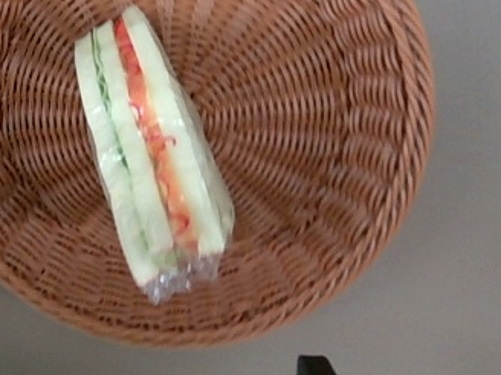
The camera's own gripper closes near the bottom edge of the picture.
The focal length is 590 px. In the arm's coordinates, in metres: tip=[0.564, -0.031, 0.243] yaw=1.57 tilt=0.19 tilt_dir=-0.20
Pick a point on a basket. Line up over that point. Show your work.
Basket: at (283, 14)
Spot straight below the gripper: (154, 185)
Error right in the image ≈ 0.072 m
Error up in the image ≈ 0.074 m
Image right, in the arm's axes = (cos(yaw), sin(yaw)) = (cos(1.57), sin(1.57)) = (0.001, 1.000)
Image up, in the arm's axes = (-sin(yaw), cos(yaw)) = (-1.000, 0.001)
Move = error right × image right + error up × image up = 0.072 × (0.001, 1.000) + 0.074 × (-1.000, 0.001) = (-0.074, 0.072) m
Target = tip + move = (0.564, -0.031) + (-0.074, 0.072) = (0.490, 0.041) m
Length of the move = √((-0.074)² + 0.072²) = 0.103 m
Lined up to begin with (within 0.02 m)? 0.103 ≥ 0.02, so no
